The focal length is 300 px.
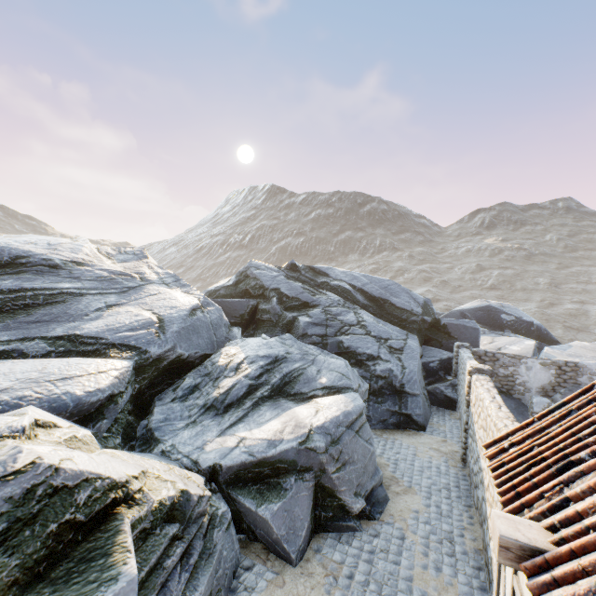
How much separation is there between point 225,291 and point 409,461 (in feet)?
45.3

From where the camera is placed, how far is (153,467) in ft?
17.2

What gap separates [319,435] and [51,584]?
5.16 meters

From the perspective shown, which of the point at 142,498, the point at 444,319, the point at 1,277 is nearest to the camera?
the point at 142,498

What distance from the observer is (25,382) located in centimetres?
572

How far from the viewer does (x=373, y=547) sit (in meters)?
6.28

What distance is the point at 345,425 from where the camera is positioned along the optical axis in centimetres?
751

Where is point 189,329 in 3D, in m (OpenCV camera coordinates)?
(-3.65, 1.05, 10.02)

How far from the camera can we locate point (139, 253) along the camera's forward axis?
15.2 m

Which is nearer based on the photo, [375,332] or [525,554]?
[525,554]

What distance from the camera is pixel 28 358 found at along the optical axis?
7504 mm

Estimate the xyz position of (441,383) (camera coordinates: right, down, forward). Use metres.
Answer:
(7.39, 4.38, 15.31)

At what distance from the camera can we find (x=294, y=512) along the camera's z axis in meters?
5.99

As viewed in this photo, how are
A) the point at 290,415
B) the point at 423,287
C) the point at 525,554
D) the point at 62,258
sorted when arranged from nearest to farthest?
the point at 525,554 < the point at 290,415 < the point at 62,258 < the point at 423,287

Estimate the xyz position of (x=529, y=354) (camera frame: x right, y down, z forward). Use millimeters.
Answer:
(12801, 3117, 16484)

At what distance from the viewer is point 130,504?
379cm

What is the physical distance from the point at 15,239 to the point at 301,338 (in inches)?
502

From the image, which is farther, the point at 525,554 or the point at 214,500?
the point at 214,500

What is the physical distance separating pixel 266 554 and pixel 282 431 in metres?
2.26

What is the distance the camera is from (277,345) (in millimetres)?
11461

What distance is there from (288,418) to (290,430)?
0.57 m

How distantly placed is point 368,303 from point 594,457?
49.0ft

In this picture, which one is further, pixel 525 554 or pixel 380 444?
pixel 380 444
